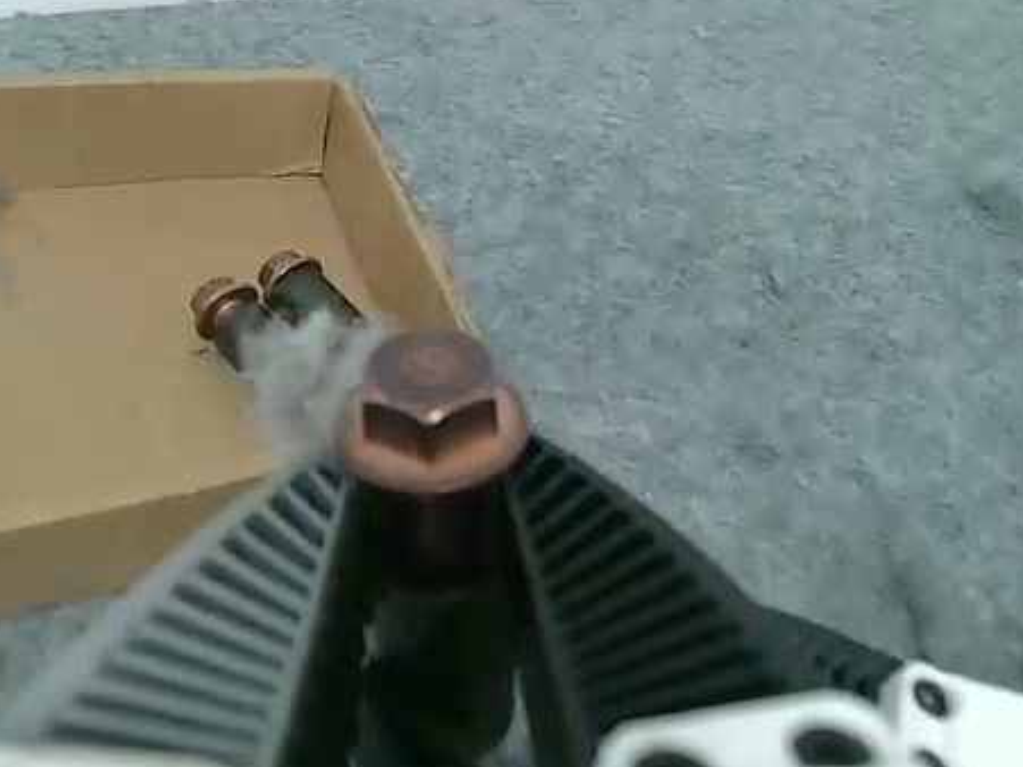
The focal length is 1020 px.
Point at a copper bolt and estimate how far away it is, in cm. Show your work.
Position in the image: (432, 423)
Edges: (343, 413), (525, 413)
Size in pixels = 525 - 343 = 182 px
Actual size ≈ 2.2 cm
Depth = focal length · actual size / size in pixels = 1020 · 2.2 / 182 = 12.3 cm
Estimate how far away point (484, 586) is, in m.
0.128
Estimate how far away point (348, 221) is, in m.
0.431
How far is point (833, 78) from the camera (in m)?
0.600
